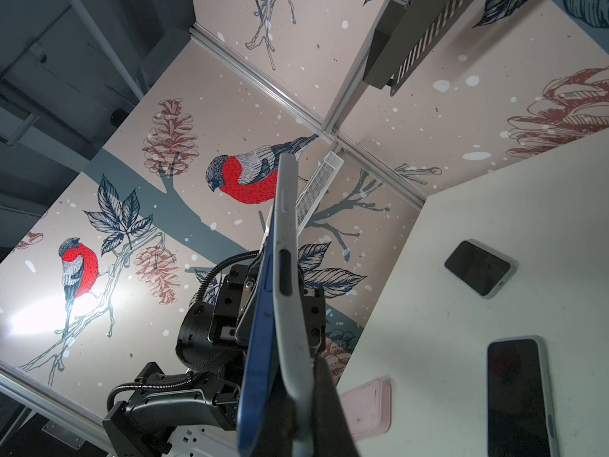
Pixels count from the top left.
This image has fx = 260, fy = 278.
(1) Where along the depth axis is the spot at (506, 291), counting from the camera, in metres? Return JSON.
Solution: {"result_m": 0.438}
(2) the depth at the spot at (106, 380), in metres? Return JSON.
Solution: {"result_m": 0.689}
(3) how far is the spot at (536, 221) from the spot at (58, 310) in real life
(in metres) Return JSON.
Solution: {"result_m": 1.120}
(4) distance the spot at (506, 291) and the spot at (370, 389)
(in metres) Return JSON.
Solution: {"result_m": 0.324}
